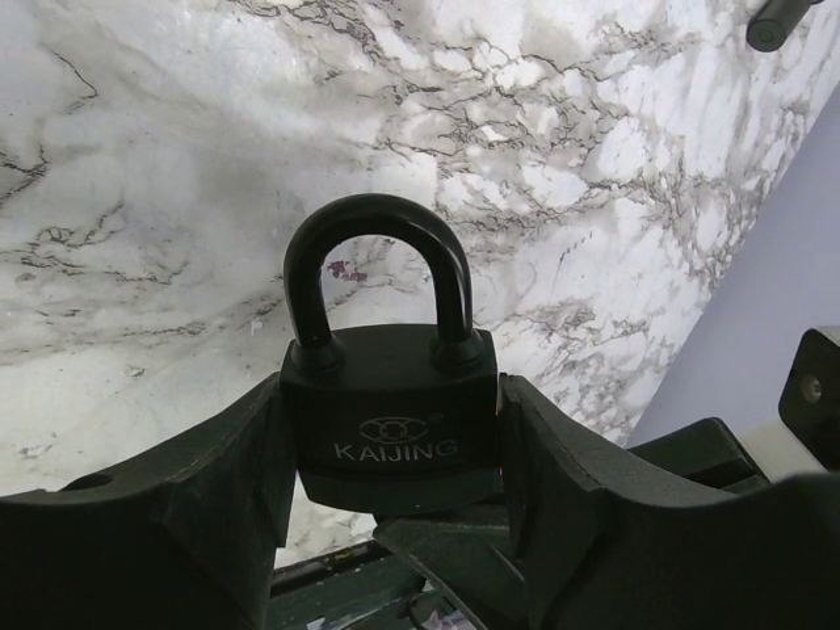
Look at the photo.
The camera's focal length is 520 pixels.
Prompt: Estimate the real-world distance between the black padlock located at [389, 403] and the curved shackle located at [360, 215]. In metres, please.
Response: 0.043 metres

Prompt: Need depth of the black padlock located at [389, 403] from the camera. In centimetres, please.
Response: It's about 11.8 centimetres away.

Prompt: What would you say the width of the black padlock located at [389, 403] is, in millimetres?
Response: roughly 51 millimetres

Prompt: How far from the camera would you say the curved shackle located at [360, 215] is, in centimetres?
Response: Approximately 10.1 centimetres.

